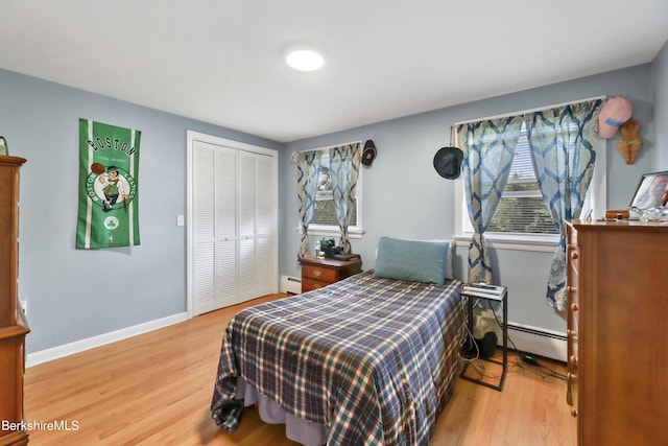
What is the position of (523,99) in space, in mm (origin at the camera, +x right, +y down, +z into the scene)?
(1700, -1105, 2604)

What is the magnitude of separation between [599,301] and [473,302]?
1.54 meters

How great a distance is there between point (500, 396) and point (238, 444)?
5.73ft

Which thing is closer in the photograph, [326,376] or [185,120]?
[326,376]

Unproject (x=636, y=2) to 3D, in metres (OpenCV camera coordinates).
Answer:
(1.59, -1.16, 1.53)

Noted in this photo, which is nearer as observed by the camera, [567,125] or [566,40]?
[566,40]

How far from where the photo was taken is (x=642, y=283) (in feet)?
3.71

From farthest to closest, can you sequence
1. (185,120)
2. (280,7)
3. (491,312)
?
(185,120) → (491,312) → (280,7)

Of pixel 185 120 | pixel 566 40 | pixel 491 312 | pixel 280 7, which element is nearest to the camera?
pixel 280 7

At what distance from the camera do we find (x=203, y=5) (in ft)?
5.10

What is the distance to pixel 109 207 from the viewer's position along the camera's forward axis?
281 centimetres

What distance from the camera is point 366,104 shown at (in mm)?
2945

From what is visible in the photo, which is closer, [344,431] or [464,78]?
[344,431]

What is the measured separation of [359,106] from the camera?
9.76ft

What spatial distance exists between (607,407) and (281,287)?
3.86m

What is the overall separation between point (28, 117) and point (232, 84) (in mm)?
1663

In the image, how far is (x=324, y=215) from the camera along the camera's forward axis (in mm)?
4168

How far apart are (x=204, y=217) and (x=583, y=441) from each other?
3.69 meters

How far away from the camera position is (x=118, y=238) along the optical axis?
2.87m

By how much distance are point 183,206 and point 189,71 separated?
5.33ft

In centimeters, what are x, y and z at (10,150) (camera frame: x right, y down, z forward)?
(-256, -57, 229)

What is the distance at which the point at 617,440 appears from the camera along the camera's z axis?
1.19 metres

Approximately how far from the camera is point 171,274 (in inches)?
130
